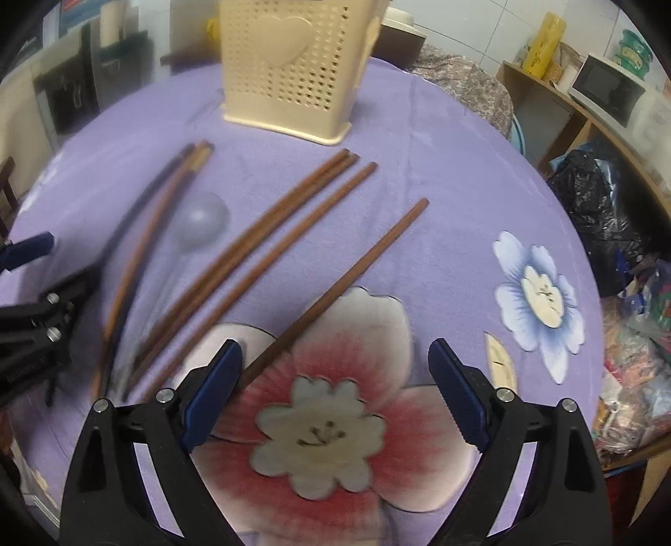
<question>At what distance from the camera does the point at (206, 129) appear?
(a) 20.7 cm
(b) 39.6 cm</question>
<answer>a</answer>
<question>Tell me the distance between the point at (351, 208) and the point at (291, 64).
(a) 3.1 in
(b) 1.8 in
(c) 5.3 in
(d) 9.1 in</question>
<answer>c</answer>
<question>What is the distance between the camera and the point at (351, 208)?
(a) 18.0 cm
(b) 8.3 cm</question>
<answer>a</answer>
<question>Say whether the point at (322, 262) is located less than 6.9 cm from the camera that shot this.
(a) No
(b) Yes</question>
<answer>a</answer>
